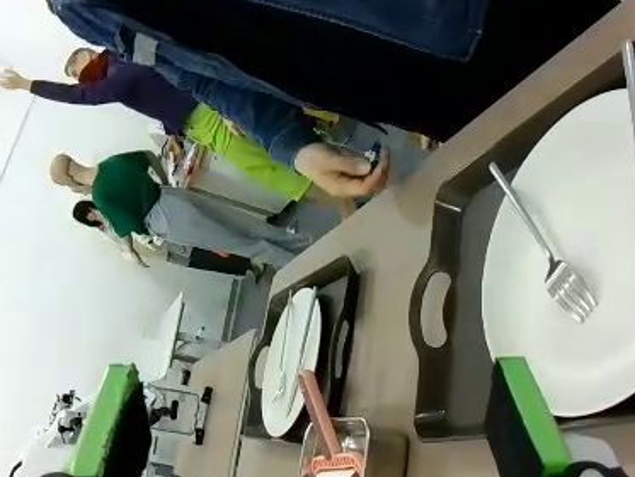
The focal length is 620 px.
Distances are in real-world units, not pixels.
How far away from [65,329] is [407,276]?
4.196 m

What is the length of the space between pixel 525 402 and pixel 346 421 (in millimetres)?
609

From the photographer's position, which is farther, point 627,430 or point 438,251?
point 438,251

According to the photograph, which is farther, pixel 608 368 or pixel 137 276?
pixel 137 276

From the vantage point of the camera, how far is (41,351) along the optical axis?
13.944 feet

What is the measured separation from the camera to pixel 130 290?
15.502ft

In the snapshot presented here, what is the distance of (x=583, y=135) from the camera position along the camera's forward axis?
1.639ft

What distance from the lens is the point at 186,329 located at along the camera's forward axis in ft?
14.612

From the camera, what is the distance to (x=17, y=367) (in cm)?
412.8

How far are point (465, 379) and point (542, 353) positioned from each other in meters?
0.117

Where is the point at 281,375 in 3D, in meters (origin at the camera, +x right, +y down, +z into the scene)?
(-0.063, 0.241, 1.071)

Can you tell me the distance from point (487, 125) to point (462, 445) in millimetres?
352

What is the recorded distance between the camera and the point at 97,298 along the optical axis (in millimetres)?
4582

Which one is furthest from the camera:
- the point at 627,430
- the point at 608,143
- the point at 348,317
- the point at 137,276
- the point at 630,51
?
the point at 137,276

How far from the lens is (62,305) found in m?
4.440

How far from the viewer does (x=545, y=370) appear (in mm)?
473

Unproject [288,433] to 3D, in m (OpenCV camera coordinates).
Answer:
(-0.047, 0.313, 0.961)

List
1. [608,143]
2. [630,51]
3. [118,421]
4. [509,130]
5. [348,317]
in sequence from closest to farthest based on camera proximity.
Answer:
[118,421], [630,51], [608,143], [509,130], [348,317]

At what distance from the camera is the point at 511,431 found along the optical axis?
120 millimetres

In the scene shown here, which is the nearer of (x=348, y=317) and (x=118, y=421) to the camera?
(x=118, y=421)

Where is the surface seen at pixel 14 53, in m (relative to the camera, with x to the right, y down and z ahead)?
(-2.513, -1.502, 4.543)

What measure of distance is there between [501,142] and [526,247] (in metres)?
0.122

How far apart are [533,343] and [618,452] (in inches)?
5.34
